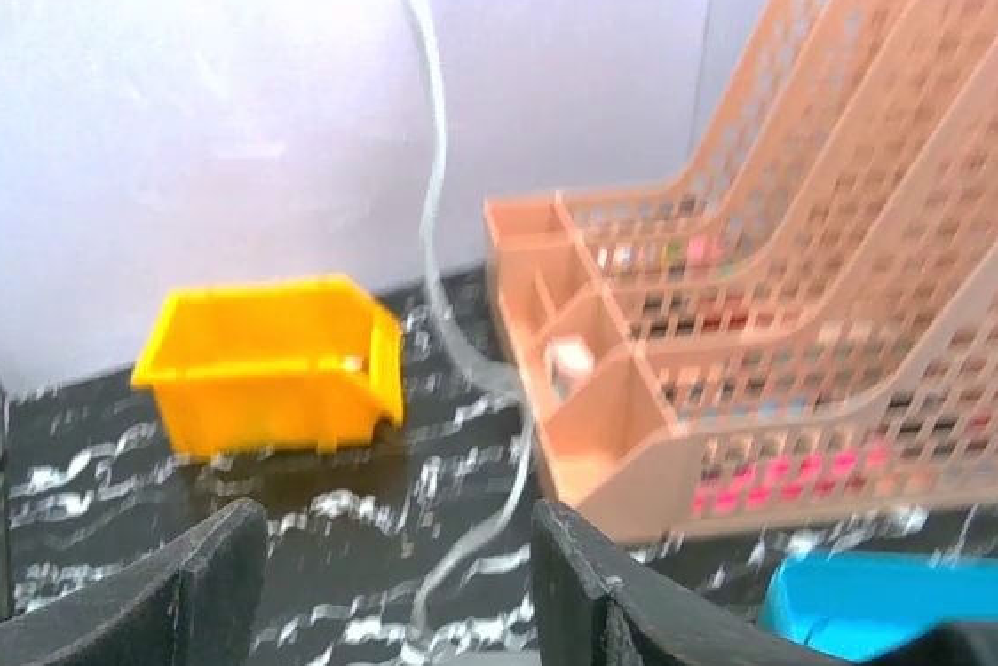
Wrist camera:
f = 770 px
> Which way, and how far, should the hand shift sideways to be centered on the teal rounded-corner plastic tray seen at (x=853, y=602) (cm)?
Right: 23.2 cm.
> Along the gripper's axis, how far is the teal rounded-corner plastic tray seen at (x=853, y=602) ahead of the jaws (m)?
0.103 m.
